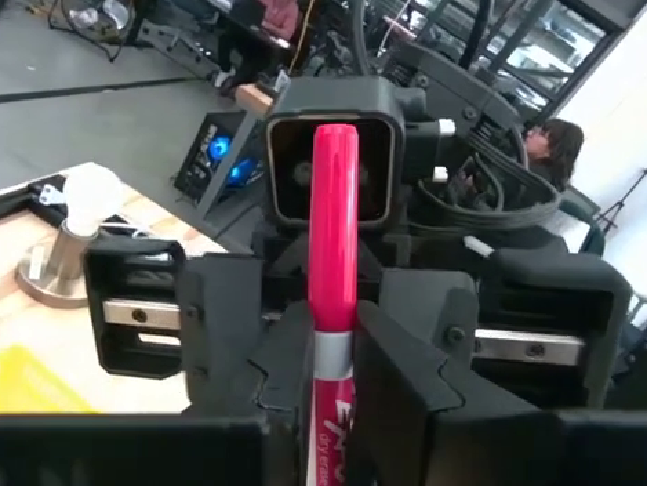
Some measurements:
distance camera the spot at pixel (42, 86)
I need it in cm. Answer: 274 centimeters
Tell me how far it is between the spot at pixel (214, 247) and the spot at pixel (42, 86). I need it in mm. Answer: 2793 millimeters
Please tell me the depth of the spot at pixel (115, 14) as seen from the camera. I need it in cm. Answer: 394 centimeters
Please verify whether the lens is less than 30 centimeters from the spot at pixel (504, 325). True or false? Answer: true
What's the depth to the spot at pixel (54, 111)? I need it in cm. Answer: 259 centimeters
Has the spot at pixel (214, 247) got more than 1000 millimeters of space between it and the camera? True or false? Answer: false
